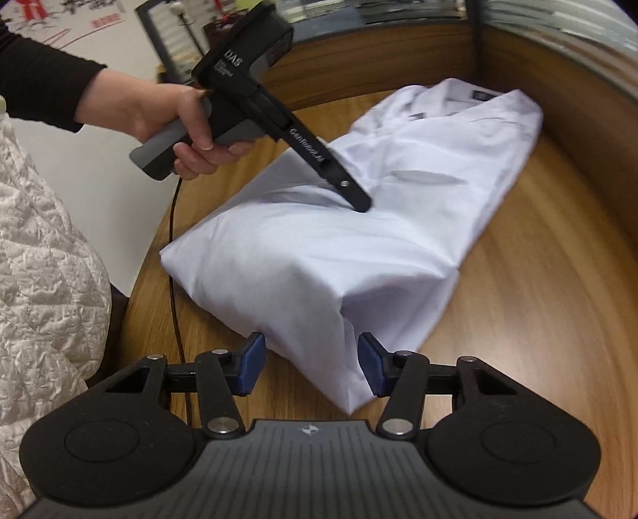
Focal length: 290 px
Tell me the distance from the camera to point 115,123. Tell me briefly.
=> Maybe 22.7 centimetres.
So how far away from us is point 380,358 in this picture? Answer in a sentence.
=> It's roughly 9.8 centimetres from the lens.
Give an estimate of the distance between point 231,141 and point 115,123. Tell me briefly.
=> Somewhere around 13.3 centimetres.
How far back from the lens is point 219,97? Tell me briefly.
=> Around 20.0 centimetres.
